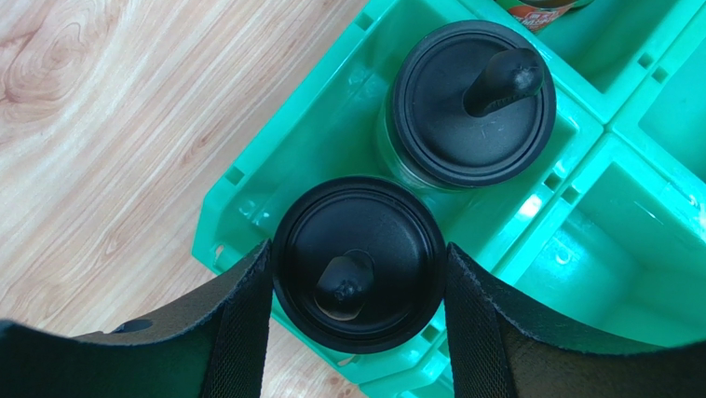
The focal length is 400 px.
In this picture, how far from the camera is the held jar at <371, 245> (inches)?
Close to 5.3 inches.

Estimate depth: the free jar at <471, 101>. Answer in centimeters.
I'd estimate 13.4 centimeters.

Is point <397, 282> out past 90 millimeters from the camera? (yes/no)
Yes

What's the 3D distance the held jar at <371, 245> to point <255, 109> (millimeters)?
Roughly 156 millimeters in a straight line.

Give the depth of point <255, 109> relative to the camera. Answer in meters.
0.256 meters, roughly.

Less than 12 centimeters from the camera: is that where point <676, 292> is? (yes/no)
No

